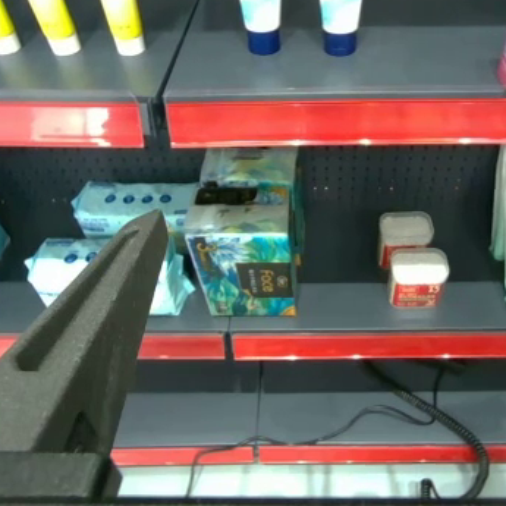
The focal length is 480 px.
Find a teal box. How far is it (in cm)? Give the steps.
Position in the image: (238, 241)
Endpoints: (192, 259), (291, 259)
Size in pixels = 291 − 192 = 99 px
Physical size ≈ 12.8 cm
Depth = focal length × physical size ÷ size in pixels = 480 × 12.8 ÷ 99 = 62.1 cm
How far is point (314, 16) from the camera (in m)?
0.539
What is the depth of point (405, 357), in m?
0.716
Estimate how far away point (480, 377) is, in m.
1.043
